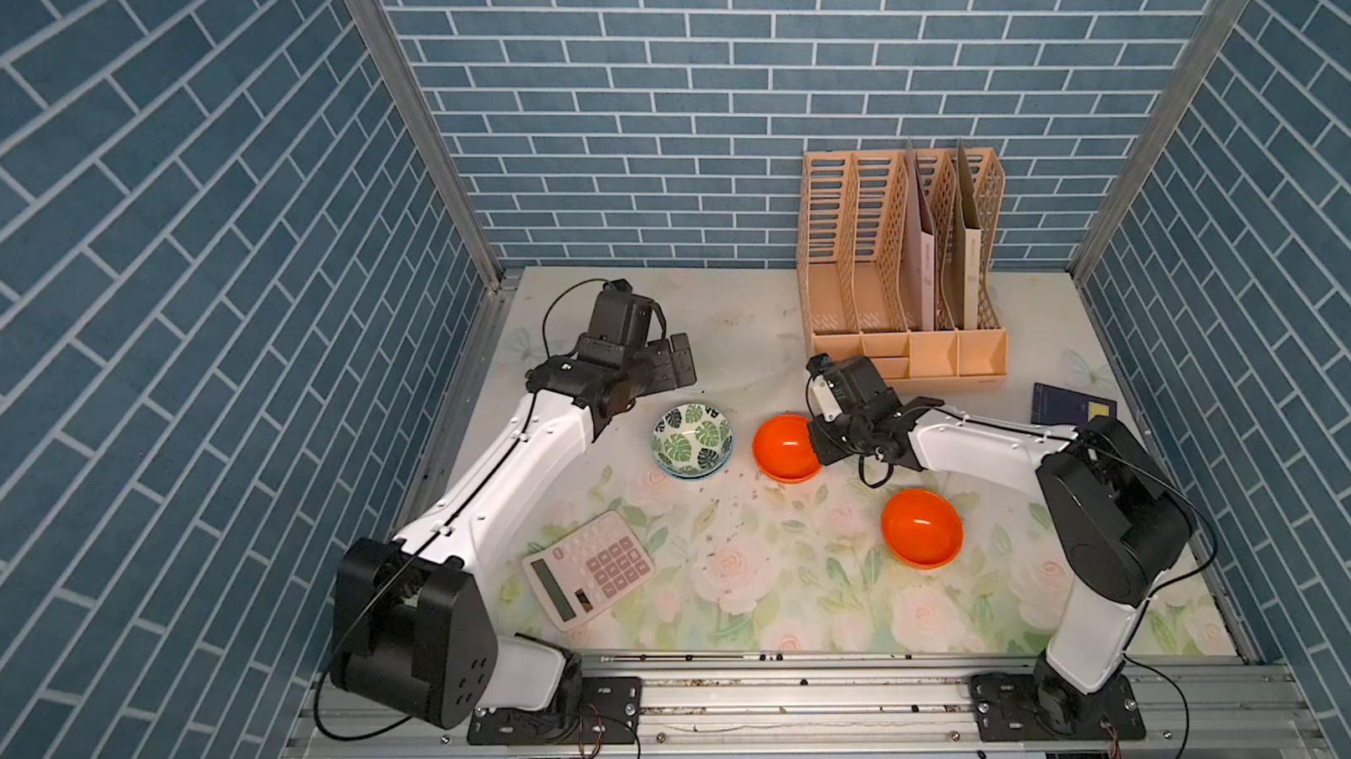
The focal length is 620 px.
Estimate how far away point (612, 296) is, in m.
0.641
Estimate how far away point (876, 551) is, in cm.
88.4
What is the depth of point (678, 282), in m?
1.229
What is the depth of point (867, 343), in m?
1.032
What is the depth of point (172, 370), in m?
0.582
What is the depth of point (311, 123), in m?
0.772
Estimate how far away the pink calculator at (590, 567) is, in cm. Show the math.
Actual size ~ 11.2 cm
Edge pixels: (571, 531), (609, 603)
Size in the image = sqrt((609 - 571)**2 + (603 - 531)**2) = 81 px
Depth = focal length * actual size / size in the image = 620 * 11.2 / 81 = 85.7 cm
